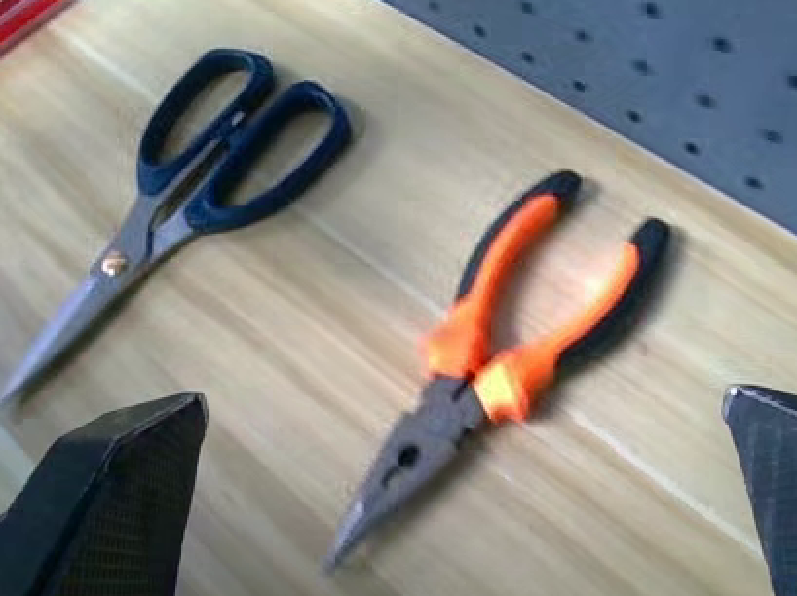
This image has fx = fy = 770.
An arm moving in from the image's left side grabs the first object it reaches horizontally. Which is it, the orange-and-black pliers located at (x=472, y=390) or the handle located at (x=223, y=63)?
the handle

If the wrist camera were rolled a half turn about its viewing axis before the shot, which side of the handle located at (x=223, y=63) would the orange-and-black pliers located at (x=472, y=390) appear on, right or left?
left

